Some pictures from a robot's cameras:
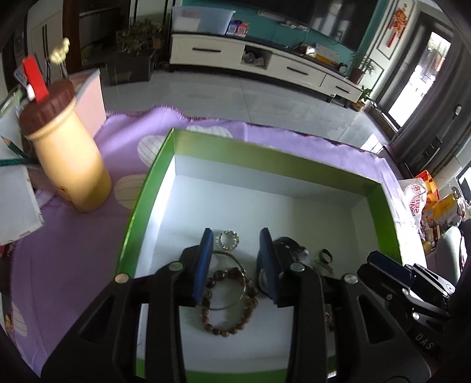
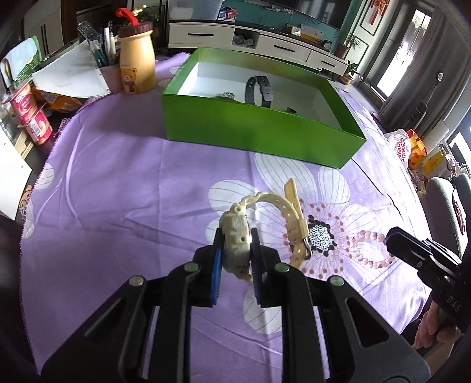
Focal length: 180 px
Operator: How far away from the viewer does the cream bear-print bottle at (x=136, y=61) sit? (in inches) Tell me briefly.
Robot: 8.8 inches, roughly.
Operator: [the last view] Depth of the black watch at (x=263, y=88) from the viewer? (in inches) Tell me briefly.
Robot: About 9.5 inches from the camera.
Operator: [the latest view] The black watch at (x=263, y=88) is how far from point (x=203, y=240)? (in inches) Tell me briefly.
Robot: About 8.8 inches.
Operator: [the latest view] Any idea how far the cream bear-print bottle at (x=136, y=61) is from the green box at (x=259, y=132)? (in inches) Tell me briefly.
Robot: My estimate is 9.9 inches.
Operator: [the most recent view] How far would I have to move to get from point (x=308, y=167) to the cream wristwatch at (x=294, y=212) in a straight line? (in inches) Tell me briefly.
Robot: My estimate is 5.7 inches.
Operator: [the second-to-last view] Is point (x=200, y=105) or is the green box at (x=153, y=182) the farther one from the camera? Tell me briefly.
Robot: That would be point (x=200, y=105).
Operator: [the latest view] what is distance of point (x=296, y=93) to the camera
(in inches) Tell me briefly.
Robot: Estimated at 14.0 inches.
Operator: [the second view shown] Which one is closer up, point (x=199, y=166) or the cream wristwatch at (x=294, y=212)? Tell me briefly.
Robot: The cream wristwatch at (x=294, y=212) is closest.
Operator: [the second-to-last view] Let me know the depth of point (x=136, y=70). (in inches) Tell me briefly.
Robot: Approximately 41.0 inches.
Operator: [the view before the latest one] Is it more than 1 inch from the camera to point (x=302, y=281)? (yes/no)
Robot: Yes.
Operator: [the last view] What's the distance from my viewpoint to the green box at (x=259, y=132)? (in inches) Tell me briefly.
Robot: I'd estimate 8.4 inches.
